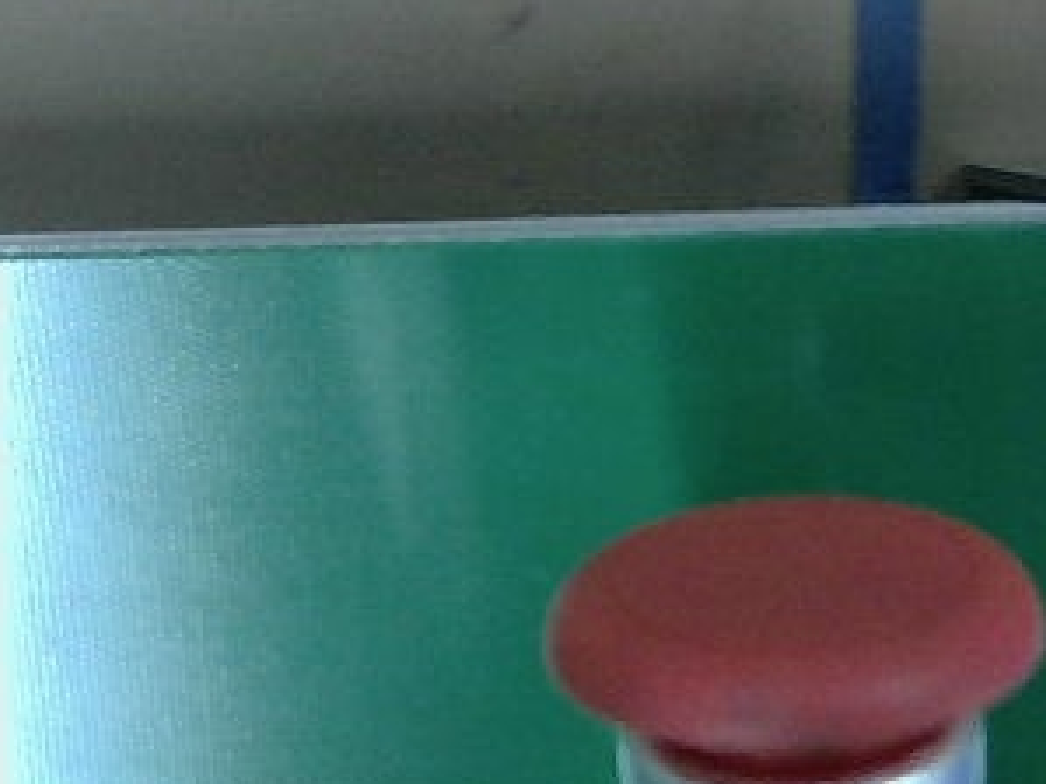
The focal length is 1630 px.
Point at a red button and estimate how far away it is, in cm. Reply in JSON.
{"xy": [785, 638], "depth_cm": 13.2}
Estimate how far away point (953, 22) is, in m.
0.245
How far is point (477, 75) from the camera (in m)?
0.245
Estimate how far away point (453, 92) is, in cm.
24.6
